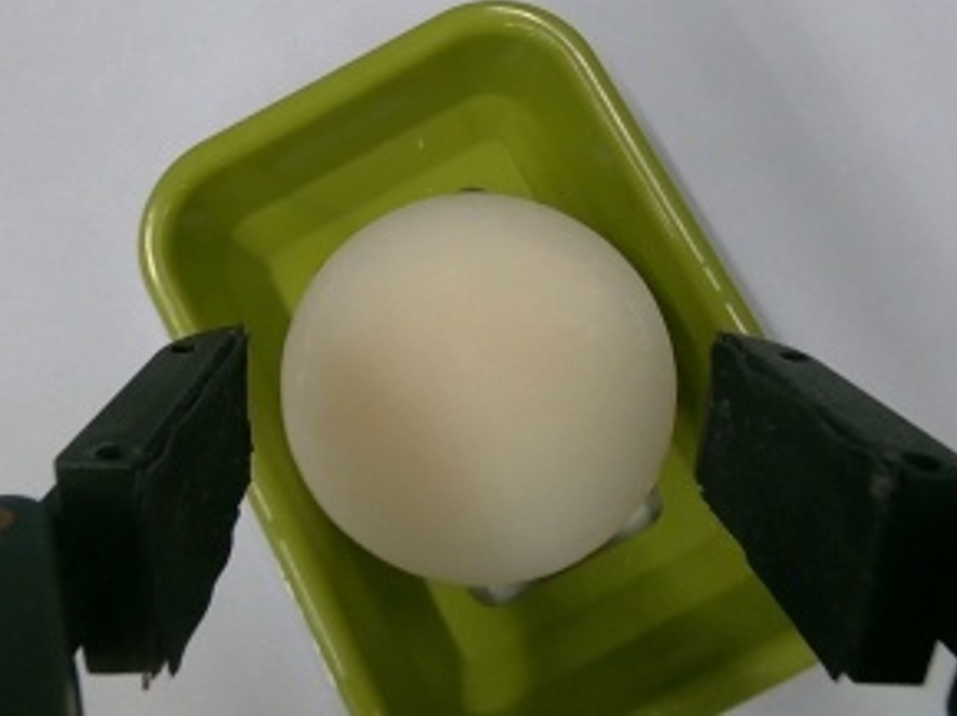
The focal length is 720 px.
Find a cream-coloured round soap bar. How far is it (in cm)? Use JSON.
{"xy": [476, 374], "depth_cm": 11.2}
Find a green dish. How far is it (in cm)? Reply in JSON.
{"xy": [476, 107], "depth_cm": 14.9}
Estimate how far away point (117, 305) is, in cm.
16.8
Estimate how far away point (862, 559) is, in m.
0.067
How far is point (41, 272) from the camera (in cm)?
17.0
